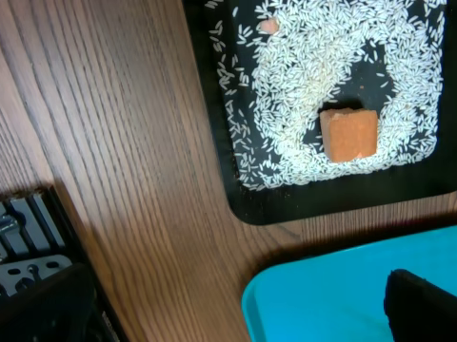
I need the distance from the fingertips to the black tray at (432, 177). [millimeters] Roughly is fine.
approximately 237mm
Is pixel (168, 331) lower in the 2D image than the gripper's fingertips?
yes
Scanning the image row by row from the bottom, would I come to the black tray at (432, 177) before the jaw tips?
no
